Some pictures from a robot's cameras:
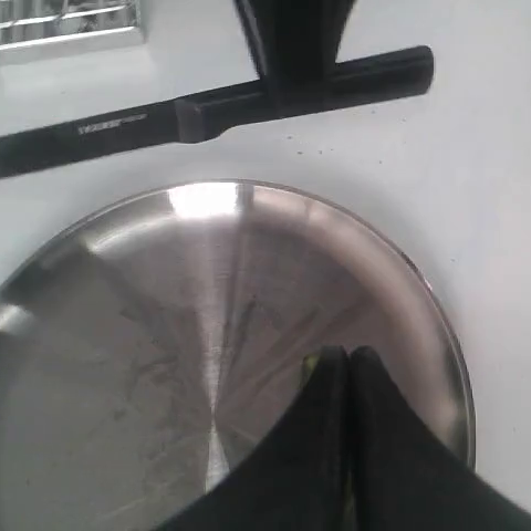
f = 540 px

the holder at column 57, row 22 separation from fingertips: 36.9 cm
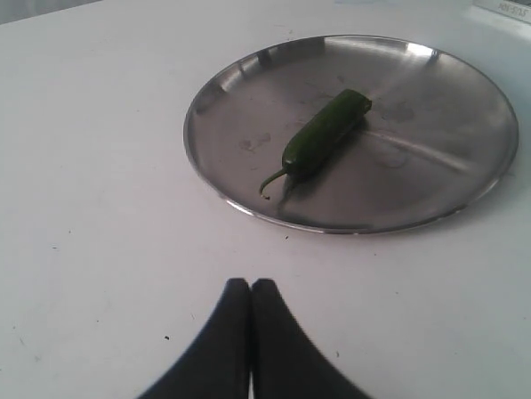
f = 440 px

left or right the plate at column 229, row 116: Left
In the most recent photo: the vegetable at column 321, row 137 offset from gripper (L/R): Right: 5.7 cm
